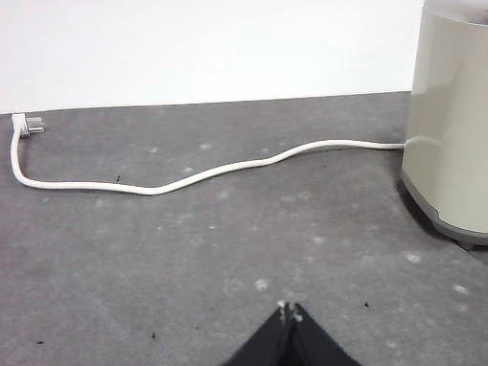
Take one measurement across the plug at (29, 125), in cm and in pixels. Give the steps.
Actual size: about 4.1 cm
Endpoints: (13, 125), (43, 125)
Size in the image = 43 - 13 = 30 px
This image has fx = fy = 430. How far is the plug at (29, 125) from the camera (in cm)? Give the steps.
Distance = focal length * actual size / size in the image = 430 * 4.1 / 30 = 58.8 cm
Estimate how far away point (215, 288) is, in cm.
32.3
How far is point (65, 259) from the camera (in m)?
0.359
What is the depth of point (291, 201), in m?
0.433
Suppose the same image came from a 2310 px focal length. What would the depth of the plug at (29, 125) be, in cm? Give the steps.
Distance = focal length * actual size / size in the image = 2310 * 4.1 / 30 = 315.7 cm
